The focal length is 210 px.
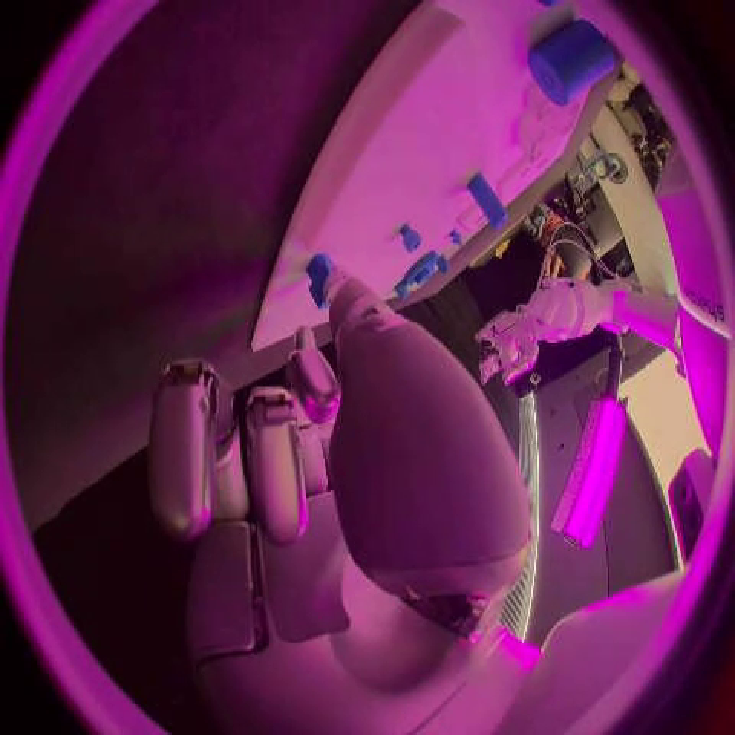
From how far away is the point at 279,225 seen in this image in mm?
95

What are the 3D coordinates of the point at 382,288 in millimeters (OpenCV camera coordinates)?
(29, -88, 281)

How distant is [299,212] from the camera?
0.09 m

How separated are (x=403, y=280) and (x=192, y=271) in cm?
27.9

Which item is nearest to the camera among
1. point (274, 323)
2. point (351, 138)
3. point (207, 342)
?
point (351, 138)

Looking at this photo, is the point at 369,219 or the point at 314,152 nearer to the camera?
the point at 314,152

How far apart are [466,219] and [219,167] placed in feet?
0.87

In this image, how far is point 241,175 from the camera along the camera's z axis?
6.0 cm

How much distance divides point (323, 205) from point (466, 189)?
127 millimetres

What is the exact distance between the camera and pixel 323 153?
0.234 ft

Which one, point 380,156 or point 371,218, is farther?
point 371,218

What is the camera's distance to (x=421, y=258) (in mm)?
267

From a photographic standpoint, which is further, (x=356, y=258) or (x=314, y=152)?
(x=356, y=258)

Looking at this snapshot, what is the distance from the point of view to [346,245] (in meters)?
0.12

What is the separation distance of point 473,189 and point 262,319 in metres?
0.19

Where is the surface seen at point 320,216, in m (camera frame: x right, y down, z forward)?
(-0.019, -0.057, 0.087)

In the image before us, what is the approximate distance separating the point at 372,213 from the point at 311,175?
38mm

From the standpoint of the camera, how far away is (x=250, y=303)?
0.426 ft

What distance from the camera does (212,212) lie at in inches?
2.48

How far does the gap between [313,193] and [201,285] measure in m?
0.07

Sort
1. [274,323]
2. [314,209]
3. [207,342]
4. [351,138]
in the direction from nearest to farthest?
1. [351,138]
2. [314,209]
3. [207,342]
4. [274,323]

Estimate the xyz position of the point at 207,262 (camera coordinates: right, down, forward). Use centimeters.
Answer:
(-7.5, -4.1, 8.0)

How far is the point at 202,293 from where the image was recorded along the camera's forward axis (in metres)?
0.09
